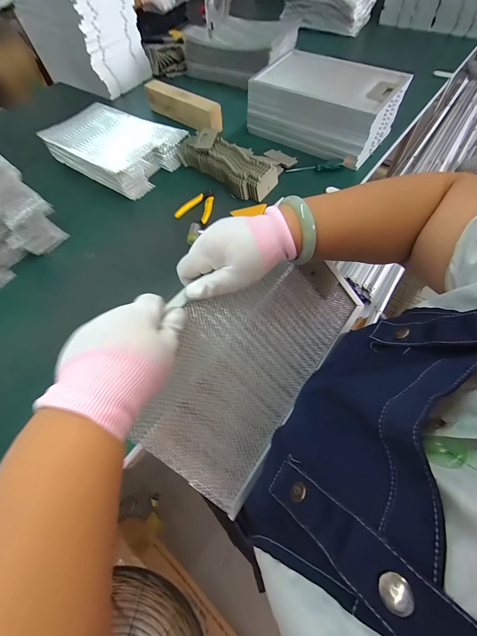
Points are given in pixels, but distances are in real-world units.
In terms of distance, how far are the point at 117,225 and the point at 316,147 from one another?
0.530 meters

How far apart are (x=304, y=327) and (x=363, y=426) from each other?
6.98 inches

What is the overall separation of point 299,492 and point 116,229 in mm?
614

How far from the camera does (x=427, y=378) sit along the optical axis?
0.570ft

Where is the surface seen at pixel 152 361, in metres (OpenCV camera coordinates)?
(-0.066, 0.034, 0.203)

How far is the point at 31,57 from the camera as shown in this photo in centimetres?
164.0

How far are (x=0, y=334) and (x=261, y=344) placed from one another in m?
0.492

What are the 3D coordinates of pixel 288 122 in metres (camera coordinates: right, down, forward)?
(0.126, -0.492, 0.660)

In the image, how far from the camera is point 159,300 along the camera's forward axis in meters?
0.252

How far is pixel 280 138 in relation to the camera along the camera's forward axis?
2.305 feet

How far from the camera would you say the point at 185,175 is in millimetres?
692

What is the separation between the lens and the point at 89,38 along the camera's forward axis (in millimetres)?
773

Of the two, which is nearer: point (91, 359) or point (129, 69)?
point (91, 359)

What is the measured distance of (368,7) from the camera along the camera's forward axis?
1013 mm

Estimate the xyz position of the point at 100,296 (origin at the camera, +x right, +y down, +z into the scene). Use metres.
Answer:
(-0.278, -0.043, 0.527)

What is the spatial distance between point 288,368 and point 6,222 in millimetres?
579

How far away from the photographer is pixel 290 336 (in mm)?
347

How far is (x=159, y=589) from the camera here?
0.622m

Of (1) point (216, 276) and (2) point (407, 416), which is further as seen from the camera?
(1) point (216, 276)

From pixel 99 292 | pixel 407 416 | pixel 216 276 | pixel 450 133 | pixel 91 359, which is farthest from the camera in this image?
pixel 450 133

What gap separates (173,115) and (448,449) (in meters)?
1.012

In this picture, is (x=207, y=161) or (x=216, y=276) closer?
(x=216, y=276)

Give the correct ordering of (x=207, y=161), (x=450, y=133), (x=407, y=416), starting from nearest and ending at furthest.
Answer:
1. (x=407, y=416)
2. (x=207, y=161)
3. (x=450, y=133)
